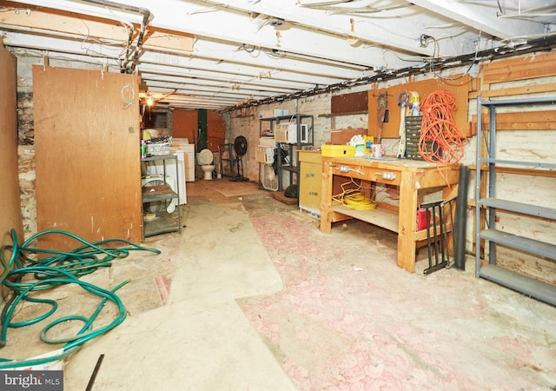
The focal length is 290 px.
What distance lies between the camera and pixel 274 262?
9.40 feet

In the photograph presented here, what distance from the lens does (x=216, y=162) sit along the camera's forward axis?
936cm

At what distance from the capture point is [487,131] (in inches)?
108

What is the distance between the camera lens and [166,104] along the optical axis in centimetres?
789

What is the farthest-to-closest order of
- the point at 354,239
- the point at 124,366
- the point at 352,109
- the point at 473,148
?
the point at 352,109 > the point at 354,239 > the point at 473,148 > the point at 124,366

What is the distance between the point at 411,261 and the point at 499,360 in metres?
1.09

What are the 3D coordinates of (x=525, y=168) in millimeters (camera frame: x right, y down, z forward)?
(2177, -233, 2557)

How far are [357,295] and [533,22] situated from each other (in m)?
2.70

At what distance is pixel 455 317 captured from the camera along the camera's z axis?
6.50 feet

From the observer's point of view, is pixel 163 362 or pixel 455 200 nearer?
pixel 163 362

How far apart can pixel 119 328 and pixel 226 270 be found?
1015 mm

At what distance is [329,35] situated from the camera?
293 centimetres

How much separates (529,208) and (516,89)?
1.08m

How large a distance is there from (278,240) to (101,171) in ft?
6.95

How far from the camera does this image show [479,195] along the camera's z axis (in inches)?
99.9

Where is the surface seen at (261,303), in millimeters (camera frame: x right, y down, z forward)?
(-119, 800, 2146)

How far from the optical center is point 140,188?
338cm

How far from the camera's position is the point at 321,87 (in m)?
4.98

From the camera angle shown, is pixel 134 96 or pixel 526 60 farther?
pixel 134 96

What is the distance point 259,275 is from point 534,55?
300cm

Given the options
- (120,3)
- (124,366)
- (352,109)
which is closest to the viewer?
(124,366)

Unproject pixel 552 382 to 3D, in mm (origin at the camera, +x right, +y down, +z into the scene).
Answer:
(1374, 935, 1450)

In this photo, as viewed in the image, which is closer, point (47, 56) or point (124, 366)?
point (124, 366)
